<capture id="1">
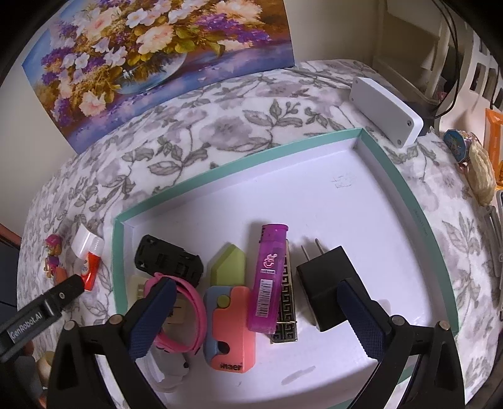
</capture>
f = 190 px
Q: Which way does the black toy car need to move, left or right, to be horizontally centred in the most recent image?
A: right
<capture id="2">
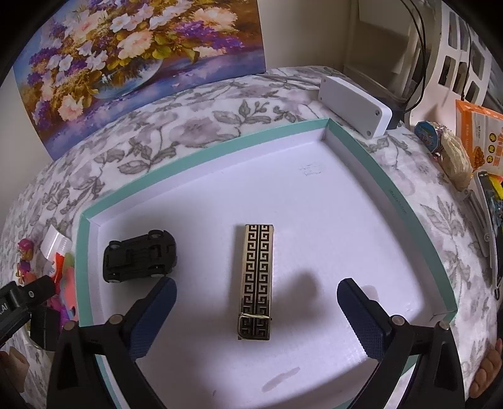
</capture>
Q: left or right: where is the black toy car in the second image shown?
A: left
